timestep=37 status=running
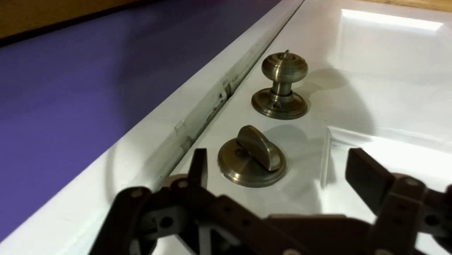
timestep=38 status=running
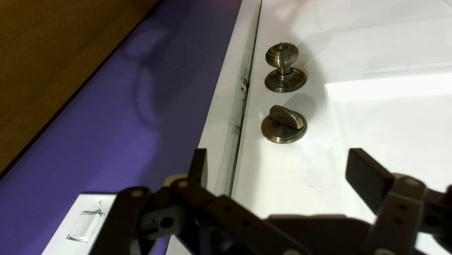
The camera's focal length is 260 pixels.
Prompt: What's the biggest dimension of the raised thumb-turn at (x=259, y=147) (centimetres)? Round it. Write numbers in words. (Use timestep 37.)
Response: Five centimetres

